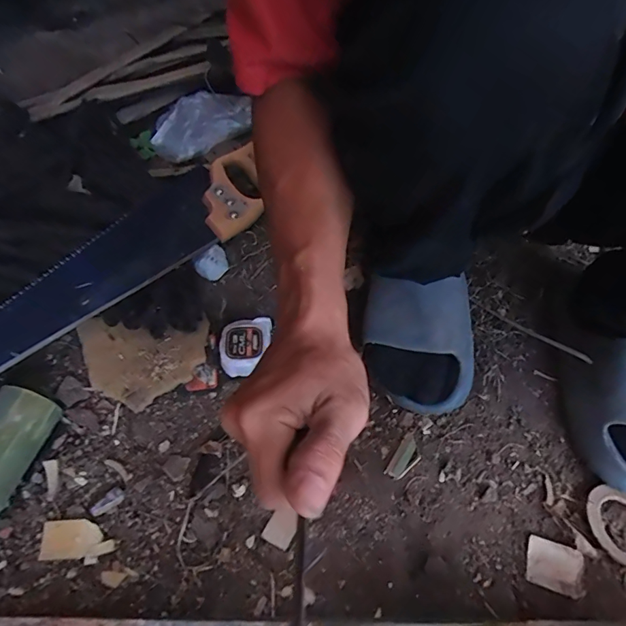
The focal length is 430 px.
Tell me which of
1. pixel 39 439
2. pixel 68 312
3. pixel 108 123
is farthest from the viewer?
pixel 108 123

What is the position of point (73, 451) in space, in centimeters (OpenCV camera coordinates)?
(-24.5, 14.1, 44.2)

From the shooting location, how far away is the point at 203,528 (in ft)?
1.33

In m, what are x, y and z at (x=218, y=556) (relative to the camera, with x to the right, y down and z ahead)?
(-0.086, 0.222, 0.396)

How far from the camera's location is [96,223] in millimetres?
549

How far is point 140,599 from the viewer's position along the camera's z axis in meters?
0.37

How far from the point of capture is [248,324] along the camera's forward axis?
0.50 meters

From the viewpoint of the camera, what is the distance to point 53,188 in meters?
0.58

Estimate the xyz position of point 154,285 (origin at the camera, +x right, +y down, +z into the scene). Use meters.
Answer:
(-0.191, -0.033, 0.522)

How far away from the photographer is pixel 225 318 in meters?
0.54

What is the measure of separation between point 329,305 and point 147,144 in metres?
0.58

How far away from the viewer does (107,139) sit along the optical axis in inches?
25.92

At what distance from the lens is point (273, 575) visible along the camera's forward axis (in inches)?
15.19

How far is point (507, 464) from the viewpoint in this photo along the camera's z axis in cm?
44.4

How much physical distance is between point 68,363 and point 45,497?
0.15 metres

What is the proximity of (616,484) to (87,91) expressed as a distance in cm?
90.2

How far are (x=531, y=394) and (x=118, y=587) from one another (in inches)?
17.88

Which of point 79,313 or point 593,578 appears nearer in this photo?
point 593,578

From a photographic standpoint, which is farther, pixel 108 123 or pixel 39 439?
pixel 108 123

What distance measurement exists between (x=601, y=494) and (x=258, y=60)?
0.48 metres

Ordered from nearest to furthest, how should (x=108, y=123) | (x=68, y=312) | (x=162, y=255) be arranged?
(x=68, y=312) < (x=162, y=255) < (x=108, y=123)

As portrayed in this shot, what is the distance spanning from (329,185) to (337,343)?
11.3 cm

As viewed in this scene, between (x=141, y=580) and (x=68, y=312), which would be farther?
(x=68, y=312)
